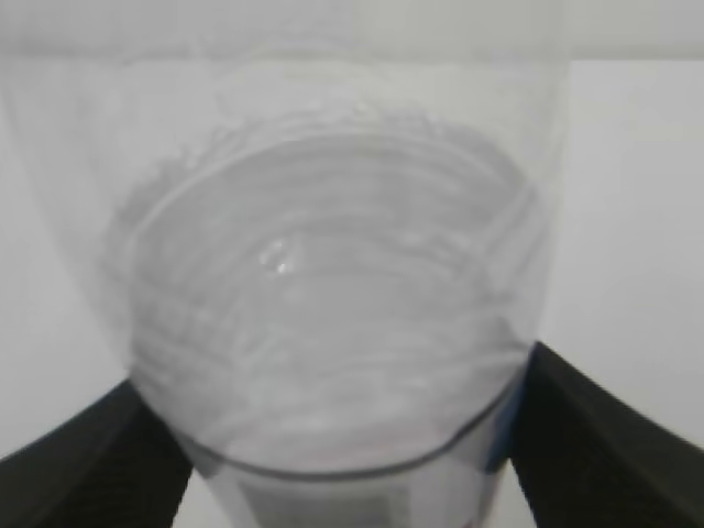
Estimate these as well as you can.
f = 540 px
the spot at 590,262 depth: 25 cm.
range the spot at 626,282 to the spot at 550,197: 7 cm.
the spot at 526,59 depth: 39 cm.
